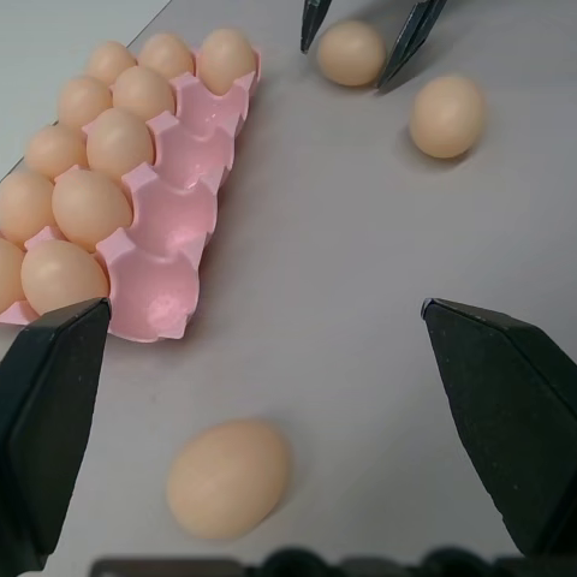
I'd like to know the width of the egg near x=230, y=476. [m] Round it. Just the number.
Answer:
0.05
